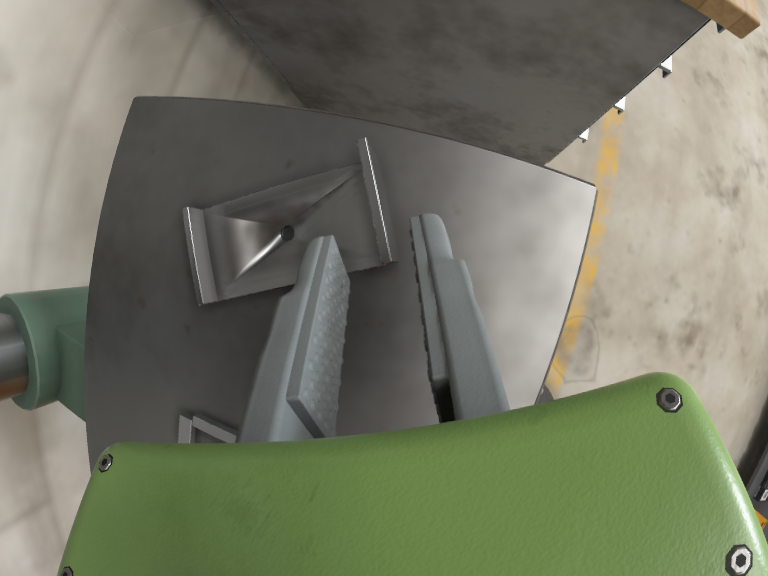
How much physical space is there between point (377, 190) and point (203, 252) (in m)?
0.099

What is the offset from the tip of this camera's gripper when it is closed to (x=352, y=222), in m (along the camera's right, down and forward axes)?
(-0.012, -0.009, 0.024)

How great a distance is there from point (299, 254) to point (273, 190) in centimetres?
3.5

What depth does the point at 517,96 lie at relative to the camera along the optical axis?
0.567 meters

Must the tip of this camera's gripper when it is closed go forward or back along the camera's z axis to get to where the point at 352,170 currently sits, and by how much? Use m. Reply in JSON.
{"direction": "forward", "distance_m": 0.023}

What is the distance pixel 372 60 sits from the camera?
585mm

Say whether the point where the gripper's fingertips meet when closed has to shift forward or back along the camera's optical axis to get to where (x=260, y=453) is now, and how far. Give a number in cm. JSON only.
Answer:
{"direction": "back", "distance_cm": 9.5}

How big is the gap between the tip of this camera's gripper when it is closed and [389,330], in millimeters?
51

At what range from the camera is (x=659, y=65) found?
13.39 inches

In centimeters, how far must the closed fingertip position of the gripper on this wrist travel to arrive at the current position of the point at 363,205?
2.9

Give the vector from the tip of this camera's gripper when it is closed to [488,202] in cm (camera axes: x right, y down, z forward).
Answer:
(5.1, -1.8, 2.0)

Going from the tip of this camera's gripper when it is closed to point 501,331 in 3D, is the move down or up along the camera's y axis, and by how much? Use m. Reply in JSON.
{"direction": "down", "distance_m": 0.042}

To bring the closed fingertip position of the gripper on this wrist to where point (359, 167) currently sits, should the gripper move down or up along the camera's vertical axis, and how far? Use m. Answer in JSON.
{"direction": "up", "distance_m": 0.035}

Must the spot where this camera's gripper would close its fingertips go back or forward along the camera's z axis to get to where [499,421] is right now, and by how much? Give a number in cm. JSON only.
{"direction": "back", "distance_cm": 9.9}

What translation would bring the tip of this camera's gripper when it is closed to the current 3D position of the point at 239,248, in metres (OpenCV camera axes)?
(-0.071, 0.002, 0.032)

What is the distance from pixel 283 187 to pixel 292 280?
4.6cm

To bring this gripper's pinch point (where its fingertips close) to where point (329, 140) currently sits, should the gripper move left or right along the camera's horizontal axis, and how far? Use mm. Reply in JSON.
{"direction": "left", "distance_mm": 25}

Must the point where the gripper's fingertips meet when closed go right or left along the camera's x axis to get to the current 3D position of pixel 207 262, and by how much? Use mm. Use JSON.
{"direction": "left", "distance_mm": 89}

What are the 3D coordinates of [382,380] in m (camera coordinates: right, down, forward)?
(-0.001, 0.045, 0.176)

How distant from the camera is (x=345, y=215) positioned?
0.169 meters
